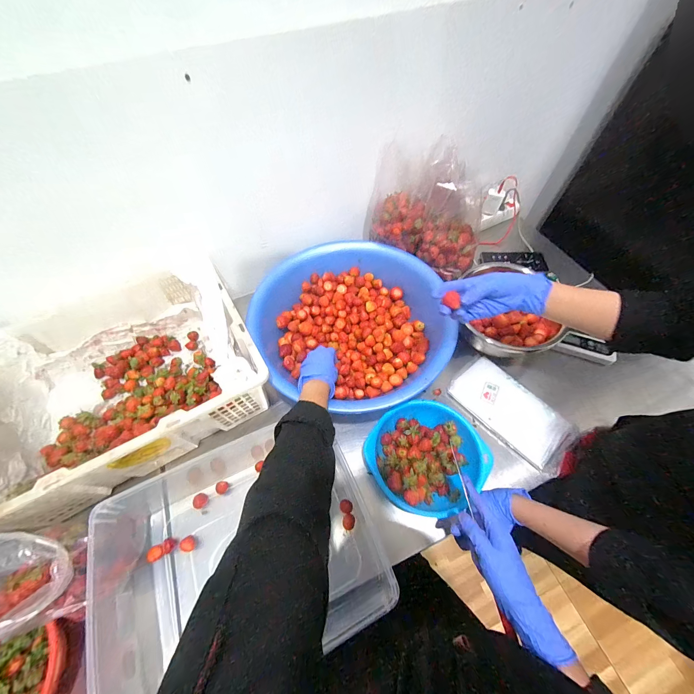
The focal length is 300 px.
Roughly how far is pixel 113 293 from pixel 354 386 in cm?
53.5

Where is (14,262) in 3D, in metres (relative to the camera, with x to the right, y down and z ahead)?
(-0.619, -0.157, 0.553)

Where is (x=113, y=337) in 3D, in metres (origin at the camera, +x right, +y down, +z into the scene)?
(-0.508, -0.021, 0.645)

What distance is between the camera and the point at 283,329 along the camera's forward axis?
2.135 feet

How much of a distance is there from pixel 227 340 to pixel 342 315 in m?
0.255

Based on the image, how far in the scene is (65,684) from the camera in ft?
1.405

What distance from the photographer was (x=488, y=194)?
82.2 centimetres

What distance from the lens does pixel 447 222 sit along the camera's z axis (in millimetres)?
653

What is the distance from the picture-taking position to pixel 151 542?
50.2 centimetres

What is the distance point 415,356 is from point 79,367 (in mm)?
716

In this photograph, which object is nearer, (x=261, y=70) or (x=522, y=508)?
(x=522, y=508)

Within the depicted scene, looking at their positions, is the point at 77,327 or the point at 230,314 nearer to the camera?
the point at 230,314

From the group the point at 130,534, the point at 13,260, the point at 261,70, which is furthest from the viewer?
the point at 261,70

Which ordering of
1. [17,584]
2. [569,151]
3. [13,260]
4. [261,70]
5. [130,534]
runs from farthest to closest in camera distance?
[569,151] > [261,70] > [13,260] > [130,534] > [17,584]

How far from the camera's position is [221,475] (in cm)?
56.6

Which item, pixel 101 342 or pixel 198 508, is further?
pixel 101 342

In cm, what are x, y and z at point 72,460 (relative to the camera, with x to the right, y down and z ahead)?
(-48.2, 19.9, 52.3)

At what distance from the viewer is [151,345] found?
0.669 metres

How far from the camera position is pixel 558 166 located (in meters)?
0.833

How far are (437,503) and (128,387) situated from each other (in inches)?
25.93

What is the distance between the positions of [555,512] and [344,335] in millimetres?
475

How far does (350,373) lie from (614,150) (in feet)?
2.748

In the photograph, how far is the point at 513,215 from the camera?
32.73 inches
